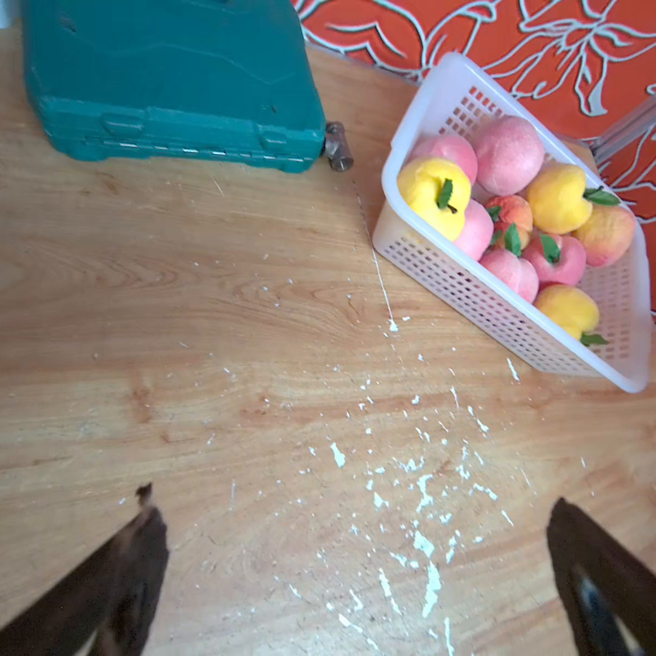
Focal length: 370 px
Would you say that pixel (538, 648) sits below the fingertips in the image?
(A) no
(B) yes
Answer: B
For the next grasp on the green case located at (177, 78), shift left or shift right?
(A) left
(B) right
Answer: A
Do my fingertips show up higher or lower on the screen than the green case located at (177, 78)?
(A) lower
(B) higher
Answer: A
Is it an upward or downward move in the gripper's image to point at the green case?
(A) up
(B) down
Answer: A
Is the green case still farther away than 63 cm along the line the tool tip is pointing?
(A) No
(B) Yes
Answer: A
